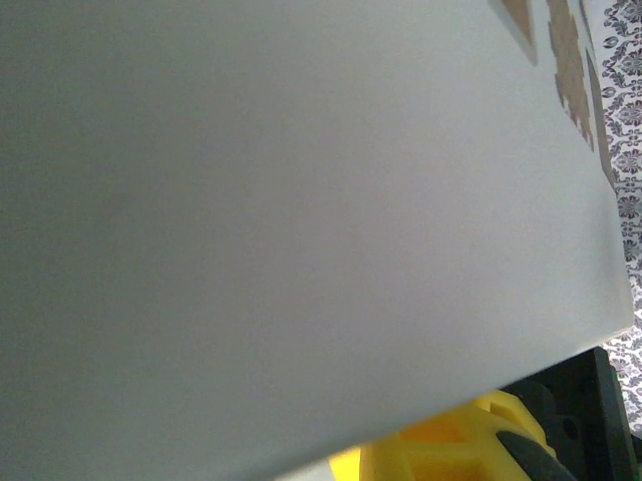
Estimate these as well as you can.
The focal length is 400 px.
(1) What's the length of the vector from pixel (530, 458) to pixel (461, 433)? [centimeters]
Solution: 1.0 centimeters
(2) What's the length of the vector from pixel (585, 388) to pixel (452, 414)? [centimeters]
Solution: 9.6 centimeters
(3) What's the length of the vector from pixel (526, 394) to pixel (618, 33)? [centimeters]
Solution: 56.3 centimeters
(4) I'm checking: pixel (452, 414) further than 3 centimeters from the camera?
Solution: Yes
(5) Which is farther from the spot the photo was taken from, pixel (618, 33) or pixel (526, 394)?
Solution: Pixel (618, 33)
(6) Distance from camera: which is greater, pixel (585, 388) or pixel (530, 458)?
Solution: Pixel (585, 388)
